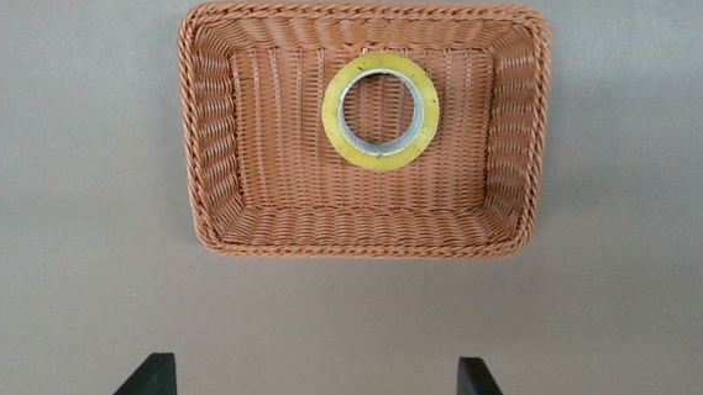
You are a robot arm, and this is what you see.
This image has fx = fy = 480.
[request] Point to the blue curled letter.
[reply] not in the image
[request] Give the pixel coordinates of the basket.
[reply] (210,136)
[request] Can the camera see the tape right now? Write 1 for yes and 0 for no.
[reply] 1
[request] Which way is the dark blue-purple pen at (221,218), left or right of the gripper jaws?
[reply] dark blue-purple pen not found
